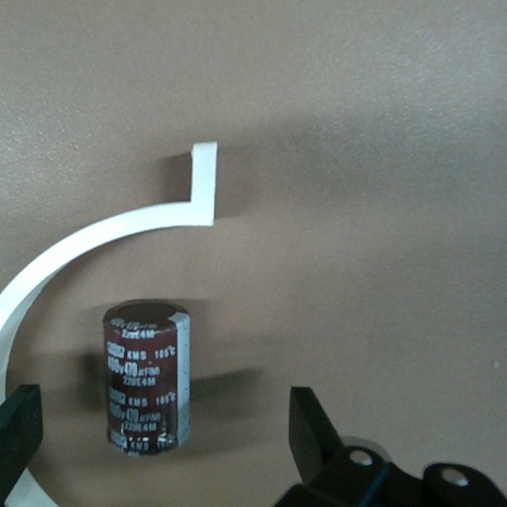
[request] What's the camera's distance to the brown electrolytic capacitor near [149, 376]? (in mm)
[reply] 136 millimetres
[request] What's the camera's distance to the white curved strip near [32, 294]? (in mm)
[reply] 139 millimetres
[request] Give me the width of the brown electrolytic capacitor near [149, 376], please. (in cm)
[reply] 2.7 centimetres
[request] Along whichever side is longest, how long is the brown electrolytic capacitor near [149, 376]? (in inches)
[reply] 2.0 inches
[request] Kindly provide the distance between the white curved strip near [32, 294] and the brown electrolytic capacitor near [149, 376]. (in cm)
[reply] 4.7 centimetres
